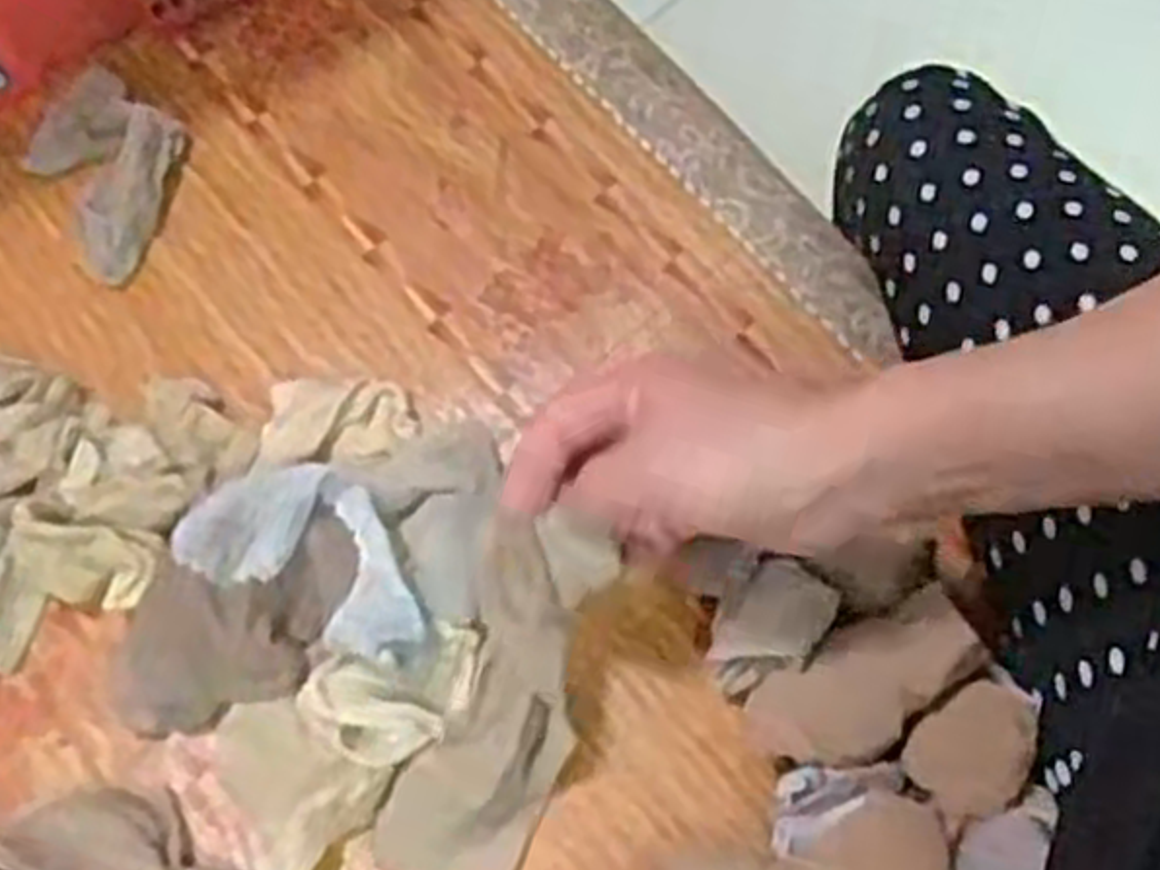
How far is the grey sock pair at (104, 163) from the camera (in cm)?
68.4
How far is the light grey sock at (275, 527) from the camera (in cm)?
58.6
